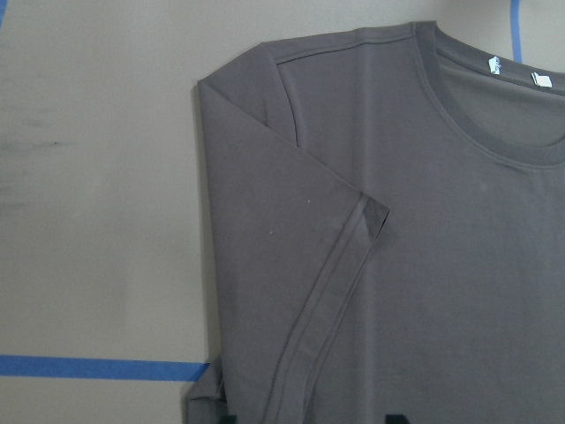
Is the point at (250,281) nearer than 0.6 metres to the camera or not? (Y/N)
Y.
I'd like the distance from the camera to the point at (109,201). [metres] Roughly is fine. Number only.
0.24
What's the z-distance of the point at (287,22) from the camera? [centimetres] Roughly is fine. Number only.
31
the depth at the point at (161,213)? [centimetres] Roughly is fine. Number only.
25
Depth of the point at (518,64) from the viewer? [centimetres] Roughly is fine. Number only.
37
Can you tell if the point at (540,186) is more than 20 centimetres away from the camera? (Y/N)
Y.
